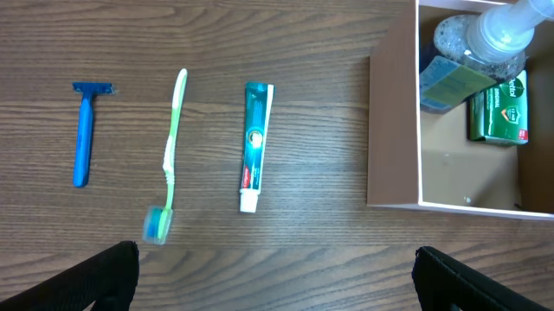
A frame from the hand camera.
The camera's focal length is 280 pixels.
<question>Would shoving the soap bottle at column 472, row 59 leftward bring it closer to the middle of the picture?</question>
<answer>Yes</answer>
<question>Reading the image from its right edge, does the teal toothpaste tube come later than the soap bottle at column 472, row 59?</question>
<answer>Yes</answer>
